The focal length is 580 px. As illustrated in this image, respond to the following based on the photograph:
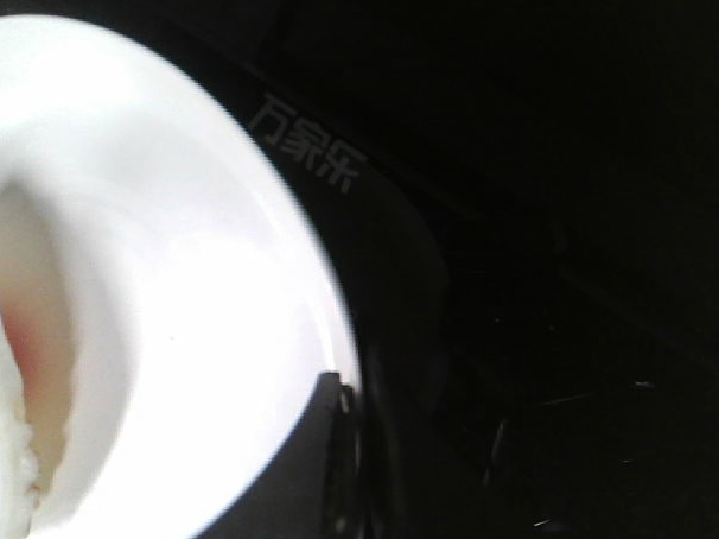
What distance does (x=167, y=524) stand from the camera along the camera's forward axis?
14.7 centimetres

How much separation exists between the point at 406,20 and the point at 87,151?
10.9 centimetres

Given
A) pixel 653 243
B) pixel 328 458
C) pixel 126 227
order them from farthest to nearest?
pixel 653 243 > pixel 126 227 > pixel 328 458

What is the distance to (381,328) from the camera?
0.16m

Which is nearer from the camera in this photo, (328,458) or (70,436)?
(328,458)

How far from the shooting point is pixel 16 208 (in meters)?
0.16

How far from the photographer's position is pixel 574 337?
0.19 metres

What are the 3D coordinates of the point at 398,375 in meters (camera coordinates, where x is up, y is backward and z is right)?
(-0.016, -0.091, 0.006)

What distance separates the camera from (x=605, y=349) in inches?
7.31

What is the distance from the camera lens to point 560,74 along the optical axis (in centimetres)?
18.3

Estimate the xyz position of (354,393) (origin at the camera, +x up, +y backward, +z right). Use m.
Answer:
(-0.020, -0.097, -0.001)

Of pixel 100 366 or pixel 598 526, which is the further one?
pixel 598 526

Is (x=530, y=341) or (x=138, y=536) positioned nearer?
(x=138, y=536)

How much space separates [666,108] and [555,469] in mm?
117

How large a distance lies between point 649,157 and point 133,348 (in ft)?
0.52

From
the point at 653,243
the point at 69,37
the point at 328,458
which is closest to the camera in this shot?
the point at 328,458

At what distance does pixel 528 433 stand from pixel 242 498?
14.5 centimetres

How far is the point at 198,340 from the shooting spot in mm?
145

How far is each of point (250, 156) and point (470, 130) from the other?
93 mm

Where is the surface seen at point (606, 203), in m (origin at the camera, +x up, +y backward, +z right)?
(0.020, -0.183, 0.077)

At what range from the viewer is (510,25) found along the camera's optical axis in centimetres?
18.5

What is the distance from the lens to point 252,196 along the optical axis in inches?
4.91

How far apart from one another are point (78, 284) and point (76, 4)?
0.12 m
